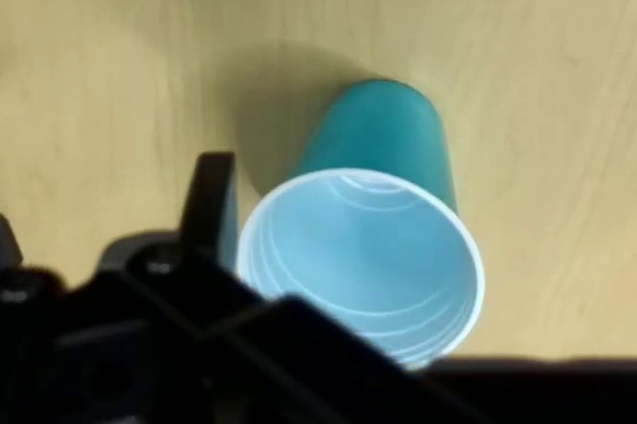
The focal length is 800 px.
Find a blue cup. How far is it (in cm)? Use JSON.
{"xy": [359, 244], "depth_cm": 38.5}
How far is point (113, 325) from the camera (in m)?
0.11
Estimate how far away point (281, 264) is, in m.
0.34
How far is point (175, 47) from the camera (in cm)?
41.1
